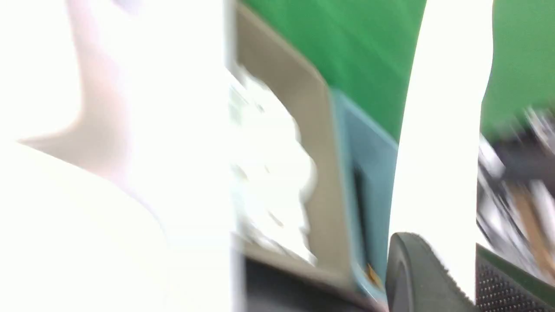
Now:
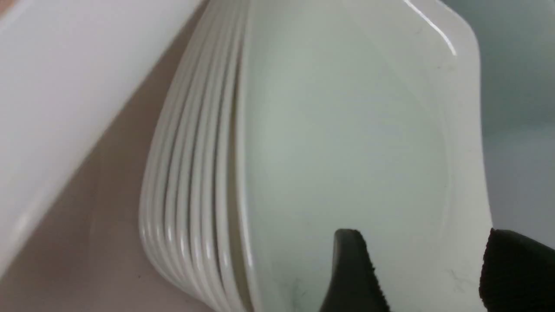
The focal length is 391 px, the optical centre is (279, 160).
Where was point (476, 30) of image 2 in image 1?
out of view
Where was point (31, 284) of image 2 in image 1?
out of view
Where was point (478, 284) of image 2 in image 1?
on the gripper
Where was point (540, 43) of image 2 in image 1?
out of view
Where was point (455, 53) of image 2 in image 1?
out of view
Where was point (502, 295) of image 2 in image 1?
on the gripper
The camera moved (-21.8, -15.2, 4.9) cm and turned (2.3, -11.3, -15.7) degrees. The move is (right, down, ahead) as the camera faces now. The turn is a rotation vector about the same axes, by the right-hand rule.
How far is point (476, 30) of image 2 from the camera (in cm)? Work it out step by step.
In image 1: out of view, so can't triangulate
Depth by eye ≈ 34.2 cm
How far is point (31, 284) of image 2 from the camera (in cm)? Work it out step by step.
In image 1: out of view, so can't triangulate
Depth by eye ≈ 17.2 cm
